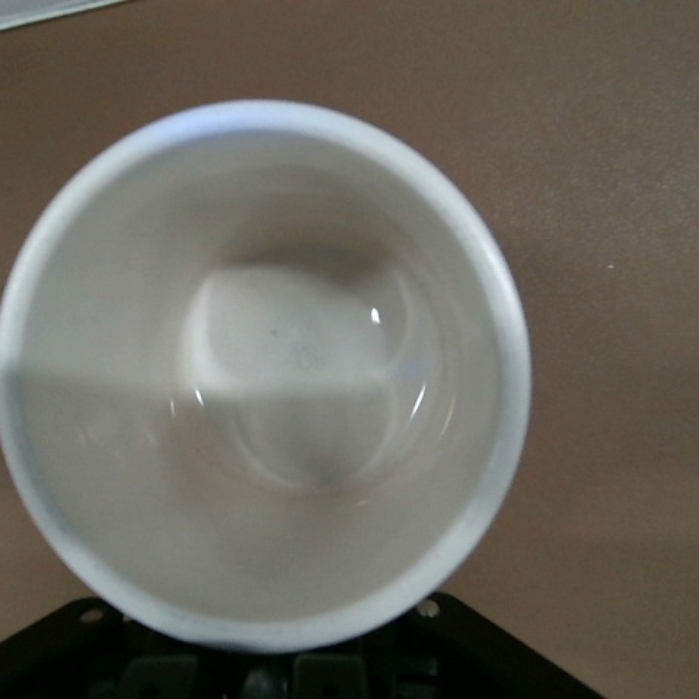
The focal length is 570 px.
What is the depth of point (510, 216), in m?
0.168
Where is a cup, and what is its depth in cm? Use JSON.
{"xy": [264, 364], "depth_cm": 17.5}
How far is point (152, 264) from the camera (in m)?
0.139
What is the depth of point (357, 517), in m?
0.150
